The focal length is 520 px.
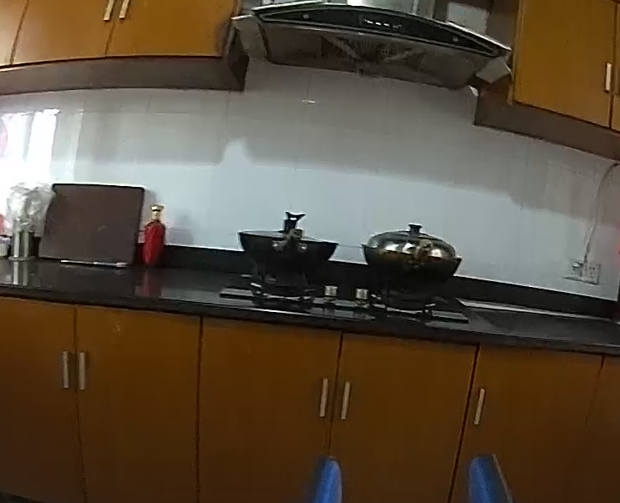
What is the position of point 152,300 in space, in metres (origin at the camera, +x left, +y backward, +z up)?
(0.416, -1.305, -0.115)

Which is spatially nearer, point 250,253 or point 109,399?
point 109,399

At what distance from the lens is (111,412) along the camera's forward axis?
1.308 m

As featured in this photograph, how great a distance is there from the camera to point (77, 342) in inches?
51.31

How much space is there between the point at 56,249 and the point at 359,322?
1203mm

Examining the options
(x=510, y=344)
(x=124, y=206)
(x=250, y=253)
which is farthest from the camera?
(x=124, y=206)

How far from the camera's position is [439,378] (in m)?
1.300

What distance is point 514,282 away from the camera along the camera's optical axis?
1.836m

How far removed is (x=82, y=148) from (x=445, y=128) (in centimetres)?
138.5

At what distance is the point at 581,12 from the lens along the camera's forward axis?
57.11 inches

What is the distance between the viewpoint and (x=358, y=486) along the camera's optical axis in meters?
1.315

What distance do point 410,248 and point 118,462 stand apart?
105.6cm

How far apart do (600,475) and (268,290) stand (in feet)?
3.887

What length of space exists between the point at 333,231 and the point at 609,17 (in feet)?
4.159

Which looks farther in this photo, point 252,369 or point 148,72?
point 148,72

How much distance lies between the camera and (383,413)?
1.306 m

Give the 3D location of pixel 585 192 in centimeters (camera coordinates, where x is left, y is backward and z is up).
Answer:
(-107.1, -182.7, 27.3)

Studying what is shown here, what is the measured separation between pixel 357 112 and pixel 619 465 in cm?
152.2

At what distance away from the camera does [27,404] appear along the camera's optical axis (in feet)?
4.304

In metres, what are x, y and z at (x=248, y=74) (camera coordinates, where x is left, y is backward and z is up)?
(0.245, -1.837, 0.663)

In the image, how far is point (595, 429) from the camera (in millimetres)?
1298

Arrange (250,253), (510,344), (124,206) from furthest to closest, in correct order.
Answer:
(124,206) → (250,253) → (510,344)

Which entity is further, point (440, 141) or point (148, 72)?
point (440, 141)
